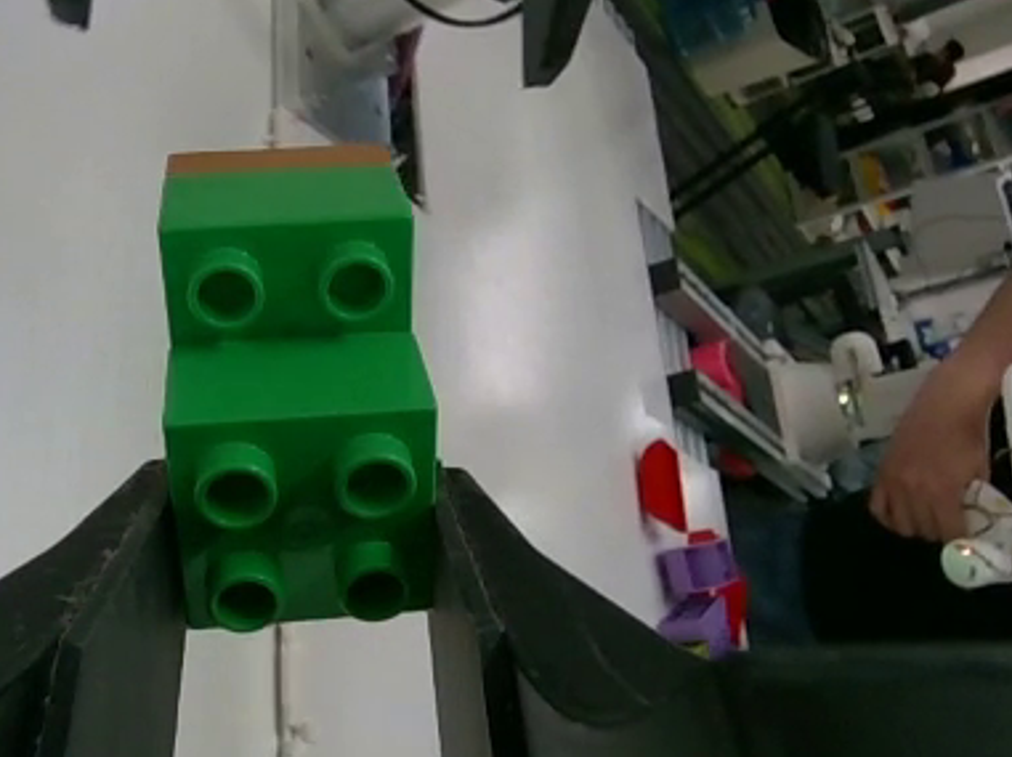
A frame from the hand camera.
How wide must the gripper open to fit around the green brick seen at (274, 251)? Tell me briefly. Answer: About 31 mm.
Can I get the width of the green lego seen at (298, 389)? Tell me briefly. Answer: Around 31 mm, I'd say.
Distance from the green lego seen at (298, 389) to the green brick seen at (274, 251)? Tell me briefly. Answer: It's about 18 mm.
